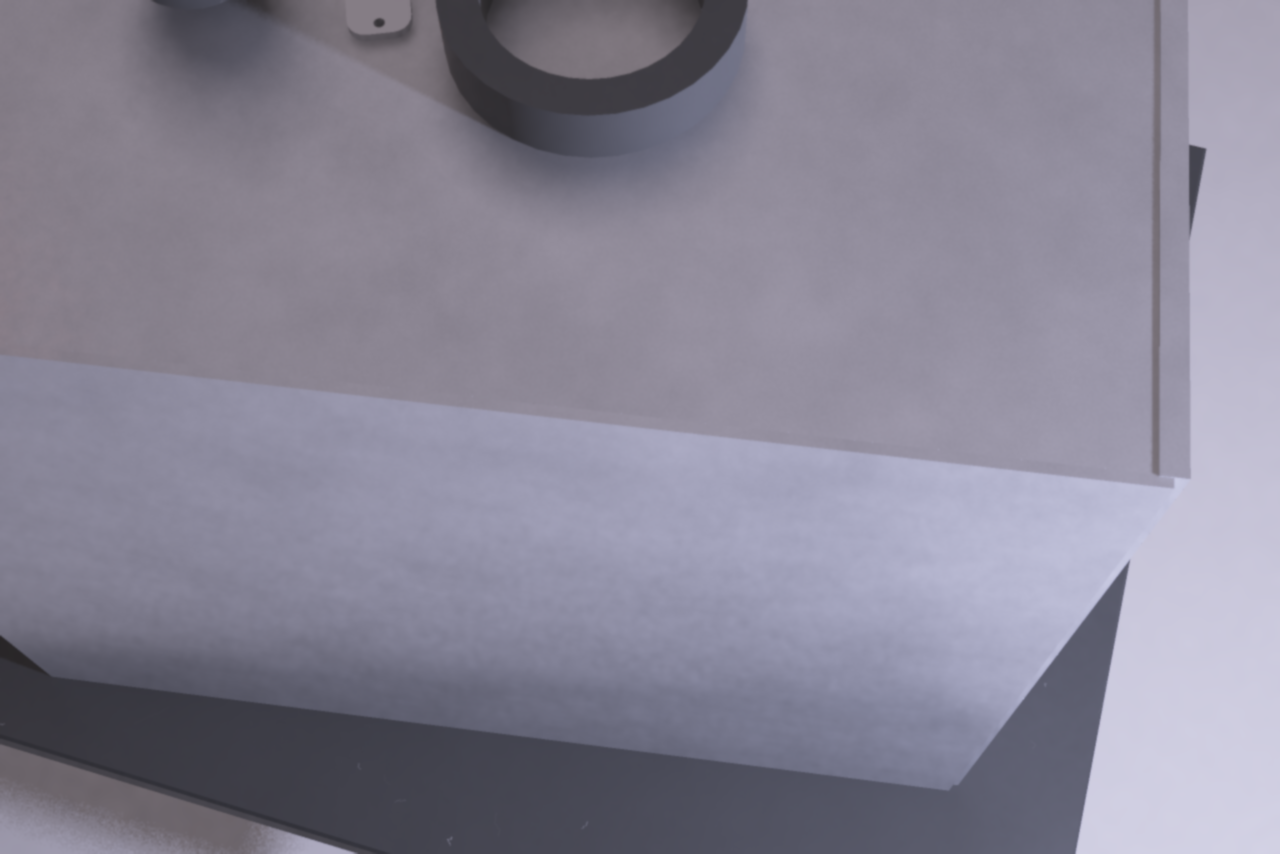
**What distance is pixel <1246, 330> from the camera at?**
1824 mm.

**Estimate the camera's range to pixel <102, 631>.**
821 mm.

**What distance separates pixel <828, 709> from the camera?**
776 mm.

